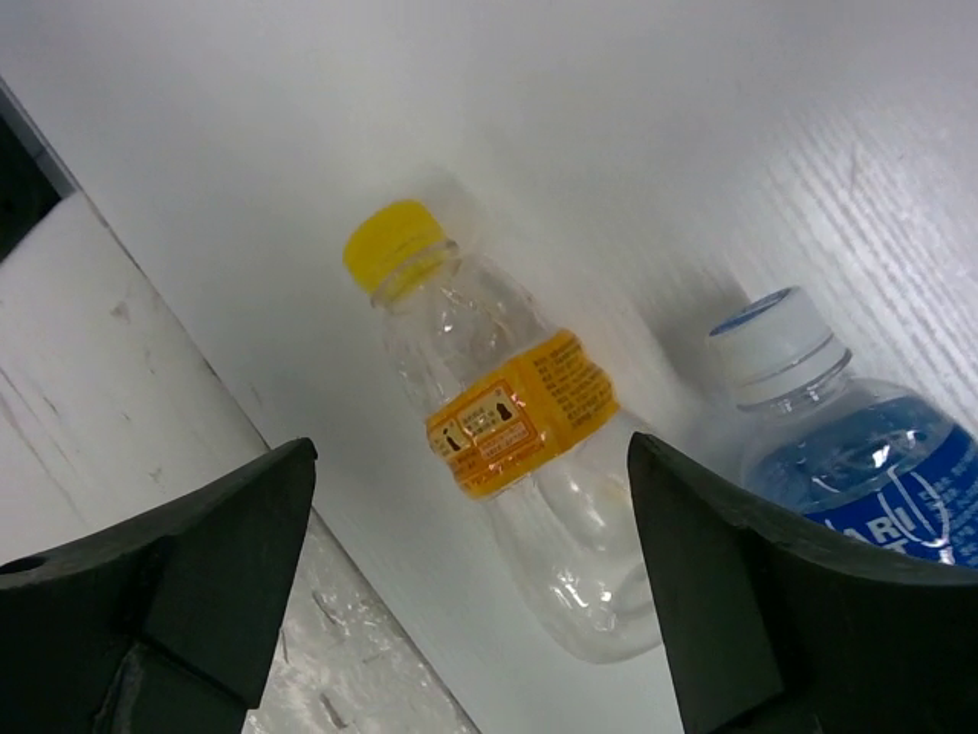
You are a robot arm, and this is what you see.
### If this picture were projected onto a screen, which side would the white cap at (775, 344) be on for the audience in front: left or right?
(1) right
(2) left
(1)

### Suppose the gripper grabbed at its current spot and missed the white cap at (775, 344); from the camera's view, was the white cap at (775, 344) to the left or right of the miss?
(1) right
(2) left
(1)

